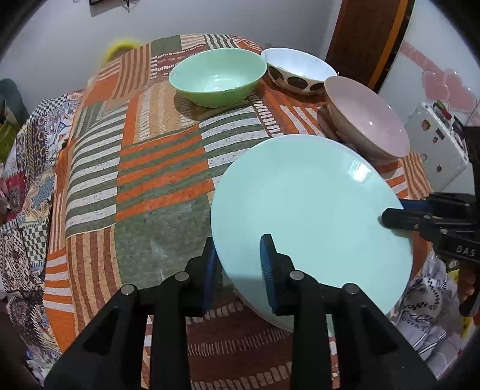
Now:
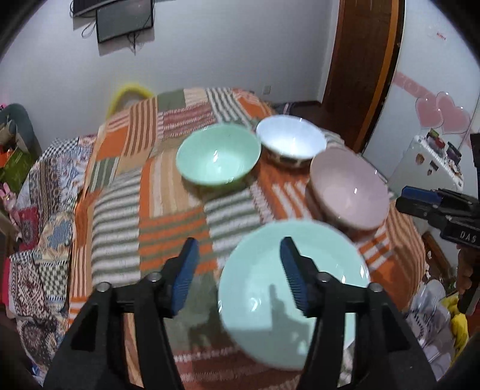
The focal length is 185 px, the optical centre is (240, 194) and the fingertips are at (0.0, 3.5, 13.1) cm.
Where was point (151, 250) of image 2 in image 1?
[131, 178]
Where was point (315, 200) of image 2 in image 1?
[329, 123]
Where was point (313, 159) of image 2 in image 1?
[326, 79]
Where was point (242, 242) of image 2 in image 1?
[243, 156]
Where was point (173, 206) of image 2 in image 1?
[162, 129]
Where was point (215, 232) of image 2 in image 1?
[212, 148]
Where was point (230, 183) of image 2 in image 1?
[231, 92]
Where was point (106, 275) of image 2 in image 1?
[78, 215]
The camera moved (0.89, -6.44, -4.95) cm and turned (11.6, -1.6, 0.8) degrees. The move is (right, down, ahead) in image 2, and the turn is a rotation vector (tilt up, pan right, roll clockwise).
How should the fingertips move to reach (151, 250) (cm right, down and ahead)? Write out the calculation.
Match in image 1: (131, 178)
Lens distortion: too large to triangulate
Depth ≈ 25.0 cm
Right of the camera ≈ -13.8 cm
Down from the camera ≈ 8.7 cm
From the fingertips = (right, down, depth) - fingertips = (-13.8, 8.7, 25.0) - (0.0, 3.5, 13.1) = (-13.8, 5.2, 11.9) cm
Would the fingertips close on that exact spot? no
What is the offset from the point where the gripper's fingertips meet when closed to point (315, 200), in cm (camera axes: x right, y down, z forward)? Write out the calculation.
Match in image 1: (329, 123)
Lens distortion: too large to triangulate
Depth ≈ 29.7 cm
Right of the camera ≈ 12.6 cm
Down from the camera ≈ 1.1 cm
From the fingertips = (right, down, depth) - fingertips = (12.6, 1.1, 29.7) - (0.0, 3.5, 13.1) = (12.6, -2.4, 16.6) cm
Would the fingertips close on that exact spot? no
